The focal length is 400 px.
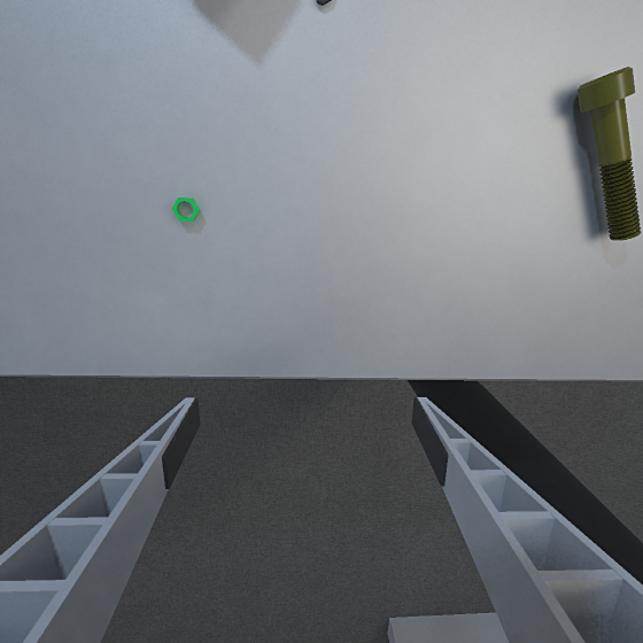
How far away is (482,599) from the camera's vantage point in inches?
49.52

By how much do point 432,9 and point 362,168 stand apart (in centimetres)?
6.4

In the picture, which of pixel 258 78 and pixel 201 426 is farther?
pixel 201 426

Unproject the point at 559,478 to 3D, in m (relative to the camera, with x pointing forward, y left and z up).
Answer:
(0.378, -0.225, -0.148)

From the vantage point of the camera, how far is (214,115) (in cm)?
16.3

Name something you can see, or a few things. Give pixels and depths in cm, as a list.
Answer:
- nut [178,212]: 17.0 cm
- bolt [613,148]: 16.7 cm

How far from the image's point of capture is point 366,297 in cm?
19.2

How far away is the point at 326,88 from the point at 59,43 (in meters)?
0.103

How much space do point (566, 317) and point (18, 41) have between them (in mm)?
266

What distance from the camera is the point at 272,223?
178mm

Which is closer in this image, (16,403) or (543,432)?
(16,403)

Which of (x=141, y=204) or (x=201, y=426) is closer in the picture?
(x=141, y=204)

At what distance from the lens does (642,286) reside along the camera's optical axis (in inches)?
7.98

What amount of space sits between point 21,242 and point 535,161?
0.749 ft

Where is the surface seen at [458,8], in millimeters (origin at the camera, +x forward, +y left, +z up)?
(159, -54, 124)

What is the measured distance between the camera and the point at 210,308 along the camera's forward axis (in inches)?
7.39

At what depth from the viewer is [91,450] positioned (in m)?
0.984

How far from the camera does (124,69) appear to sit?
156 millimetres
